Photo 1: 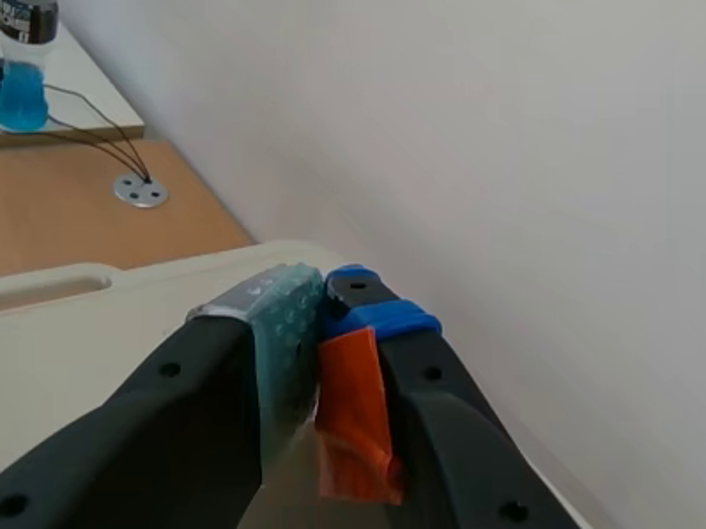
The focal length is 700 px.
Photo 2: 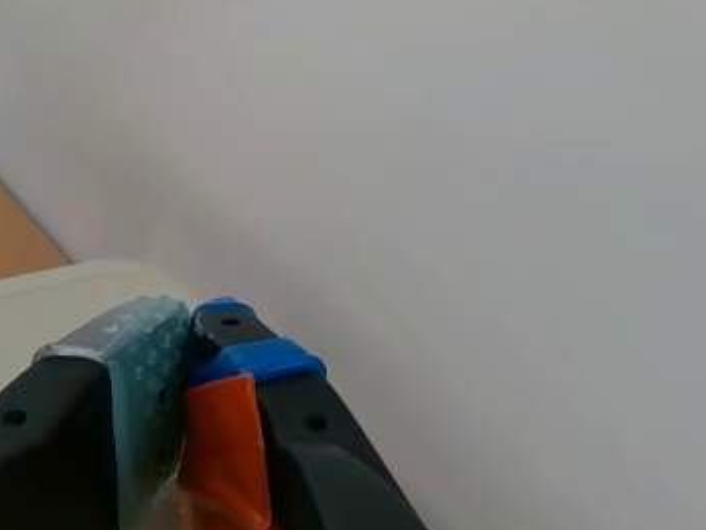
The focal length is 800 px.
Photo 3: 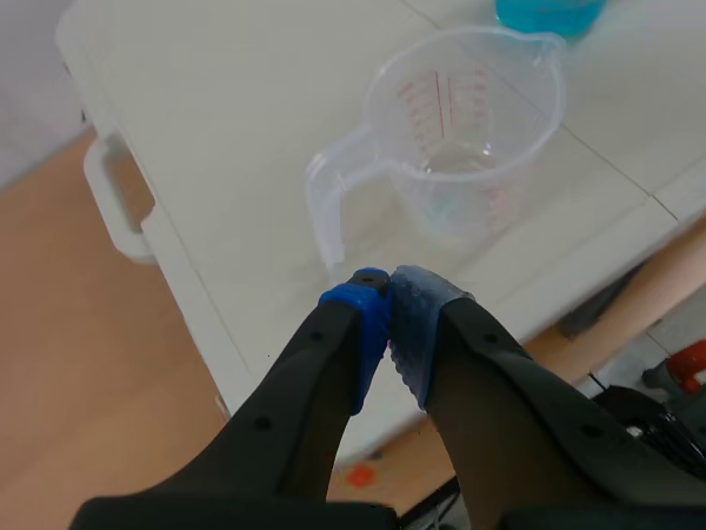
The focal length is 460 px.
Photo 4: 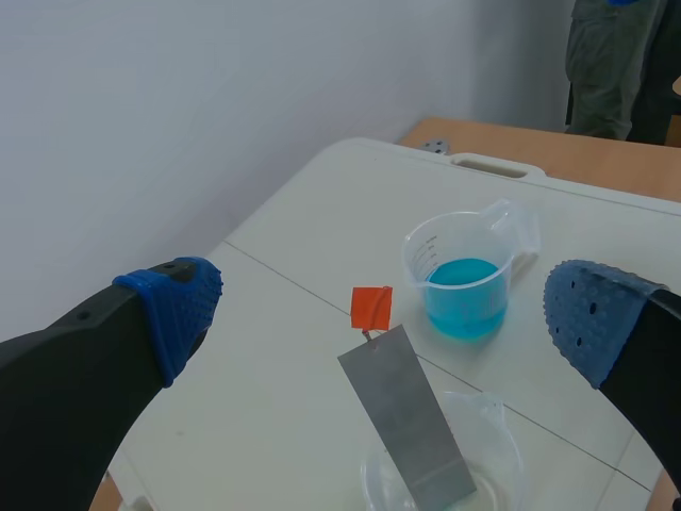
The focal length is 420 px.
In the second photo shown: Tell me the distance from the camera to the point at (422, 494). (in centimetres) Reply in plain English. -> Around 70.9 centimetres.
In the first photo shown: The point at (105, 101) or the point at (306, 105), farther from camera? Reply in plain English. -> I'd go with the point at (105, 101).
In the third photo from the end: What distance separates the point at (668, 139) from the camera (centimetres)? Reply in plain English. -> Roughly 54.4 centimetres.
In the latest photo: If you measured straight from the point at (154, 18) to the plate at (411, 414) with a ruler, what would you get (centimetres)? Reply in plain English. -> Straight line: 62.3 centimetres.
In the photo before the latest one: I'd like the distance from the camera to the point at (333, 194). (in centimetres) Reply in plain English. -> About 23.3 centimetres.
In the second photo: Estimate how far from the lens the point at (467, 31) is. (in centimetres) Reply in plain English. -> The depth is 60.6 centimetres.
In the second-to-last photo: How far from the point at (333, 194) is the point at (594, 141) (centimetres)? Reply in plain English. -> About 17.7 centimetres.
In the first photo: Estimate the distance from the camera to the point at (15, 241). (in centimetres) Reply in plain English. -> The depth is 84.3 centimetres.
